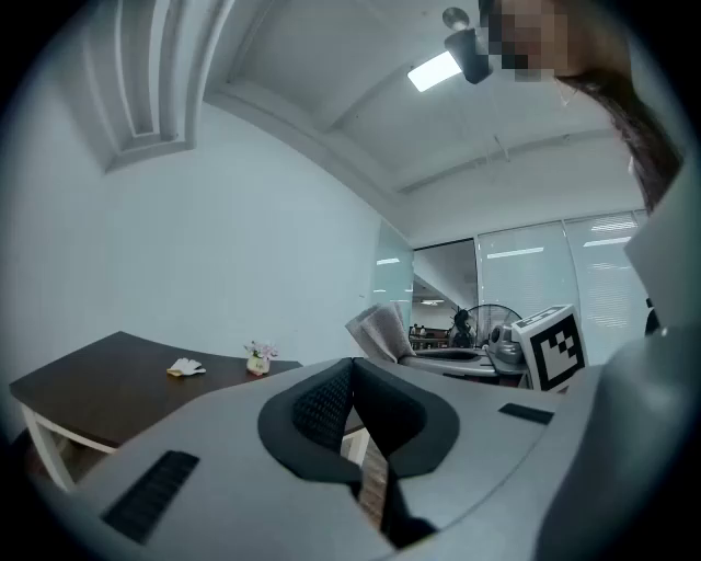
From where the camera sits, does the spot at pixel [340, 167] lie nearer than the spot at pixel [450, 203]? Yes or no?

Yes

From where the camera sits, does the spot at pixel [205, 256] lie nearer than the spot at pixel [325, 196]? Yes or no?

Yes

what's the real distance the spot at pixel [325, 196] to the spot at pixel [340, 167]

roughly 2.5 ft

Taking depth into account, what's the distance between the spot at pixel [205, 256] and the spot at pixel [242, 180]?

Around 2.2 ft, point to point.

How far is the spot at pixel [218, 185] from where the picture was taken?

About 3.0 ft from the camera.

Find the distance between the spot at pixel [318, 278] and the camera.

Roughly 4.8 ft from the viewpoint.

